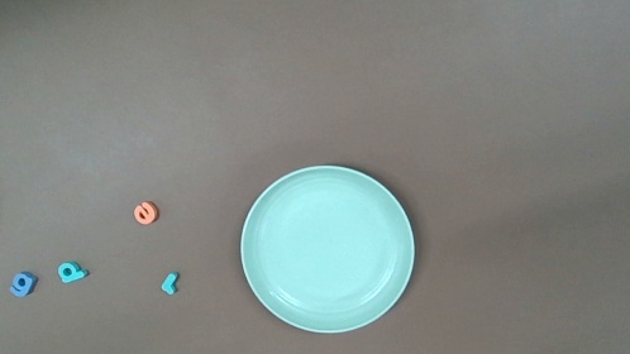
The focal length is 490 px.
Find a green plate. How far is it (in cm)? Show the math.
Location: (329, 248)
Edge pixels: (240, 249), (414, 249)
Size in the image = 414 - 240 = 174 px
Real size ~ 20.0 cm
Distance from the camera = focal length * real size / size in the image = 490 * 20.0 / 174 = 56.3 cm
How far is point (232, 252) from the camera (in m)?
0.60
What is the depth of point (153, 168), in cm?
58.7
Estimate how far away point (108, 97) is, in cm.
57.4
